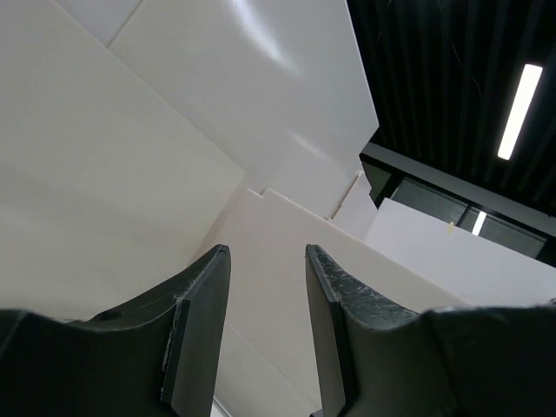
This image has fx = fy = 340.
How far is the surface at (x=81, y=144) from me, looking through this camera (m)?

0.657 m

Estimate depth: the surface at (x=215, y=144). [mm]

935 mm

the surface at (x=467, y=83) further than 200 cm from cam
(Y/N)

Y

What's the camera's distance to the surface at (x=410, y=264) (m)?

2.123 m

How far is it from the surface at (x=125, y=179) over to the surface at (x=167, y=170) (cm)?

10.7 cm

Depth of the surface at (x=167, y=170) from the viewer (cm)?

84.2 cm

